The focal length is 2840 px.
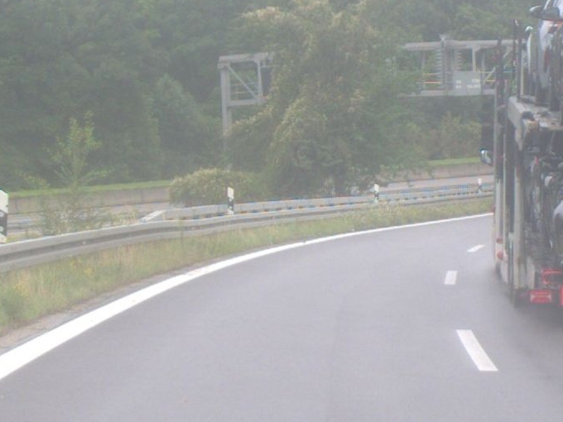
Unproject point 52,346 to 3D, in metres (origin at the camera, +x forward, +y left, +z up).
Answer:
(24.84, 2.00, -1.18)

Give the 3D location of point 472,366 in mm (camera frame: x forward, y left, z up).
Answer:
(23629, -1583, -1286)

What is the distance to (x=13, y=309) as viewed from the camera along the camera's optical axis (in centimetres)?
2641

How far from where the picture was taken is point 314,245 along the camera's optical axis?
60.7 meters

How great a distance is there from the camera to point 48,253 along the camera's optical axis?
31.7 m

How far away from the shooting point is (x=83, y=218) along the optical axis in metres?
38.9

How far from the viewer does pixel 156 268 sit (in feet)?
132

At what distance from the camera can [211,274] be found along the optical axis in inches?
1671

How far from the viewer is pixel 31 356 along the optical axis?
77.3 ft

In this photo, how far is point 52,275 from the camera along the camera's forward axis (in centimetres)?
3152

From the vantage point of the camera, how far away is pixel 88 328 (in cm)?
2782
